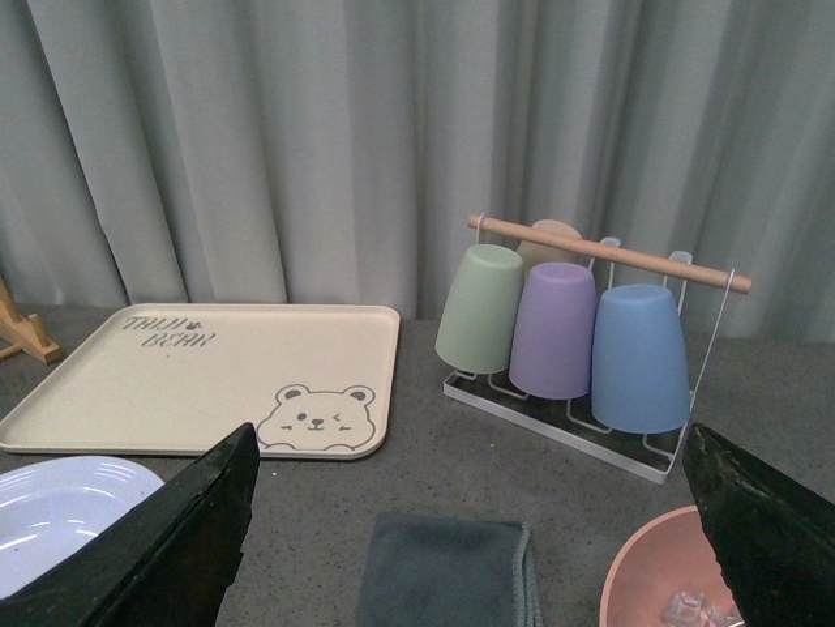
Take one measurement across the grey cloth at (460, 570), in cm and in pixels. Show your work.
True size: about 11.9 cm
Edge pixels: (365, 570), (534, 570)
Size in pixels = 534 - 365 = 169 px
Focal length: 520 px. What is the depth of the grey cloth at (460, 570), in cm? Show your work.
Depth = focal length * true size / size in pixels = 520 * 11.9 / 169 = 36.6 cm
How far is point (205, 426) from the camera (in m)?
0.515
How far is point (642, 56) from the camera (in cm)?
56.5
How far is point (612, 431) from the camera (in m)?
0.485
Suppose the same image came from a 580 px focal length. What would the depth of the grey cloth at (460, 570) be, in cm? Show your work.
Depth = focal length * true size / size in pixels = 580 * 11.9 / 169 = 40.8 cm
